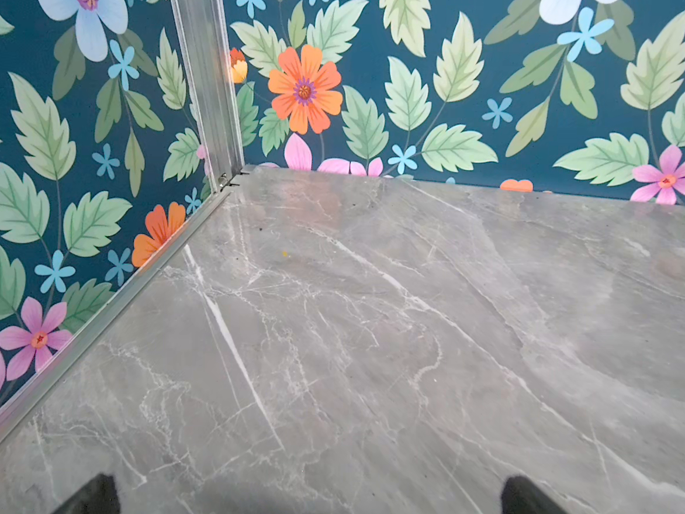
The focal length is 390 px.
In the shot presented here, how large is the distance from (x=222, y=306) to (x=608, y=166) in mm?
399

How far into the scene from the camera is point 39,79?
0.278 meters

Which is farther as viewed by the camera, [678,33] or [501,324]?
[678,33]

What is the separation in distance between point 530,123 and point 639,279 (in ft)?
0.601

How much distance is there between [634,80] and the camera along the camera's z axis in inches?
15.04

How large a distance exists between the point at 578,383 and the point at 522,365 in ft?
0.095

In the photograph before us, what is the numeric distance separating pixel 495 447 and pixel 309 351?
11.4 cm

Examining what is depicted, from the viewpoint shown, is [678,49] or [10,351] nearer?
[10,351]

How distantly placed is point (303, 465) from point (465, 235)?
233 millimetres

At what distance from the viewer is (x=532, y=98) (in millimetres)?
406

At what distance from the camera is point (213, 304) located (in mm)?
279

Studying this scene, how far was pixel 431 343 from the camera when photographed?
253mm

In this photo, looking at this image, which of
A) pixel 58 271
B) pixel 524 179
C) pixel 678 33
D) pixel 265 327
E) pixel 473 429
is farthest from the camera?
pixel 524 179

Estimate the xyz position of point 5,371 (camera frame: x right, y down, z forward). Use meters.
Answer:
(-0.250, 0.079, 0.267)

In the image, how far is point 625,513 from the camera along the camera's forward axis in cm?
17.8

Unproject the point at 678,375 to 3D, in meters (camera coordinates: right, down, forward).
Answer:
(0.190, 0.064, 0.237)

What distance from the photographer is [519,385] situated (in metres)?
0.229

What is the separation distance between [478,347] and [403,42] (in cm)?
29.8

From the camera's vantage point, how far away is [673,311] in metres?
0.277

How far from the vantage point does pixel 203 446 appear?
0.195m

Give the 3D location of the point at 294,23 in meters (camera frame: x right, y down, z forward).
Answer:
(-0.053, -0.228, 0.420)

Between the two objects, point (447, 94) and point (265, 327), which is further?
point (447, 94)

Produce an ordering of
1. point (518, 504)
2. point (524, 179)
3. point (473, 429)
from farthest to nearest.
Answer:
1. point (524, 179)
2. point (473, 429)
3. point (518, 504)
